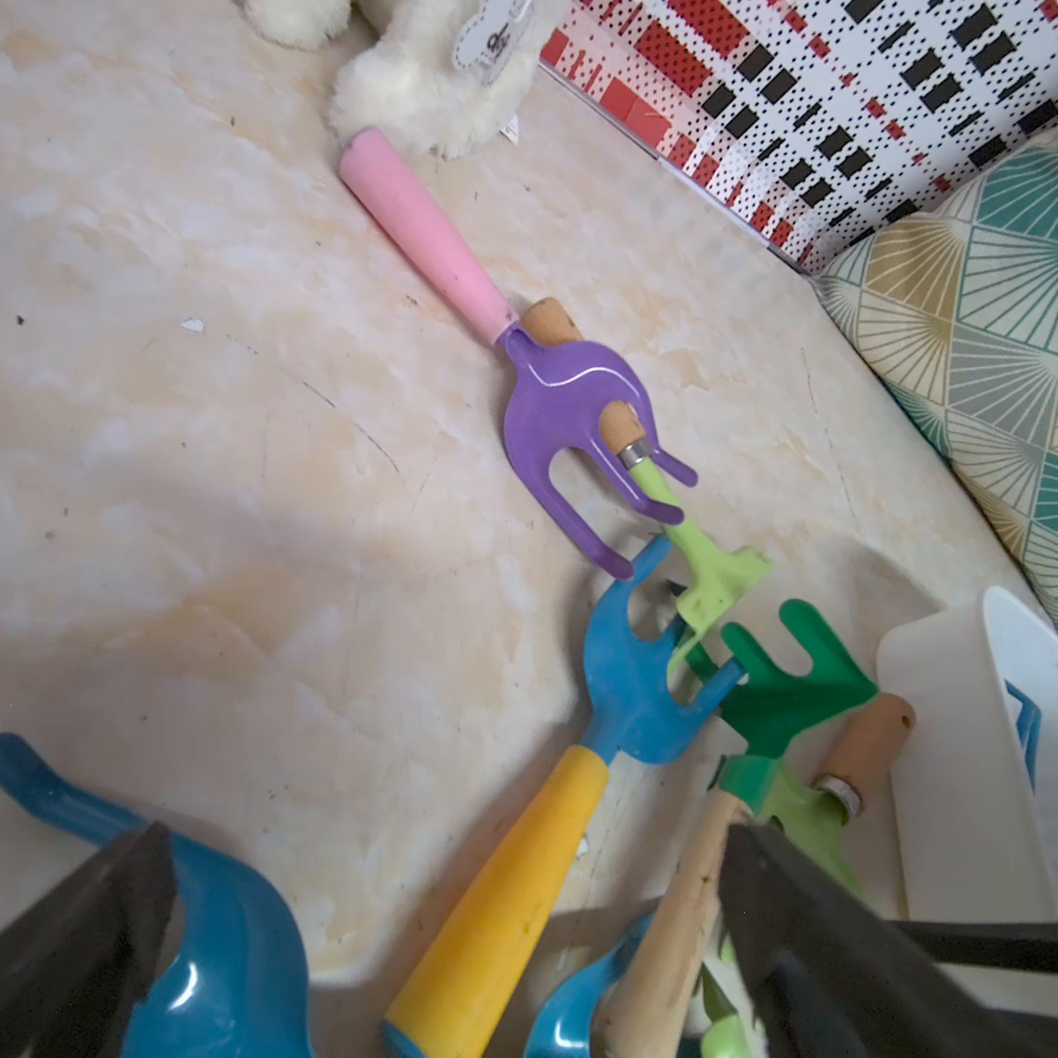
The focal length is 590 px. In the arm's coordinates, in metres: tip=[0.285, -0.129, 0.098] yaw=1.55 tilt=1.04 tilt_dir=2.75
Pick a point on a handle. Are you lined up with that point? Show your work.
Handle: pixel (377, 174)
Spot straight below the gripper: (273, 854)
Error right in the image ≈ 0.006 m
Error up in the image ≈ 0.243 m
Image right, in the arm's axes = (cos(yaw), sin(yaw)) = (cos(1.55), sin(1.55)) = (0.021, 1.000)
Image up, in the arm's axes = (-sin(yaw), cos(yaw)) = (-1.000, 0.021)
Move = error right × image right + error up × image up = 0.006 × (0.021, 1.000) + 0.243 × (-1.000, 0.021) = (-0.243, 0.011) m
New position = tip + move = (0.285, -0.129) + (-0.243, 0.011) = (0.042, -0.118) m
Length of the move = √((-0.243)² + 0.011²) = 0.243 m
Lined up (within 0.02 m)? 0.243 ≥ 0.02, so no
